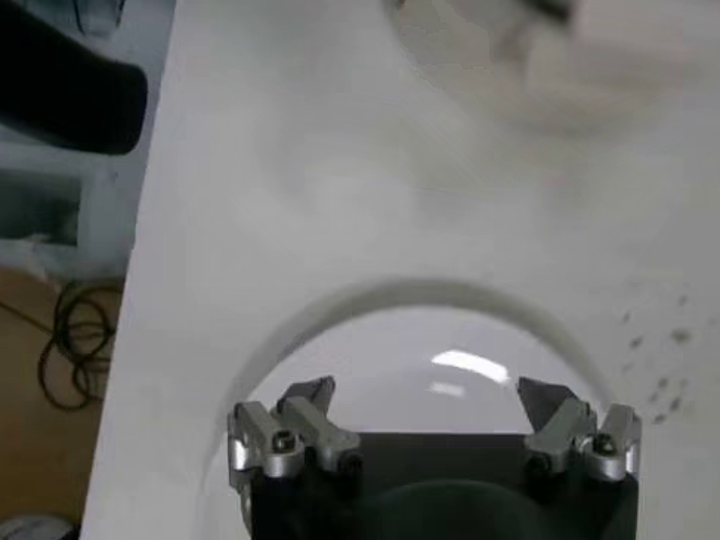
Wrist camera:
the surface at column 485, row 468 depth (from camera): 0.144 m.
far object the surface at column 405, row 346 vs the surface at column 271, row 520: The surface at column 405, row 346.
the surface at column 85, row 209 observed depth: 0.947 m.
dist the surface at column 695, row 355 to the surface at column 405, row 346: 0.229 m.
sensor-to-surface at column 695, row 355 distance: 0.354 m.
depth reading for the surface at column 617, row 45: 0.238 m.
camera depth of the surface at column 535, row 111: 0.371 m.
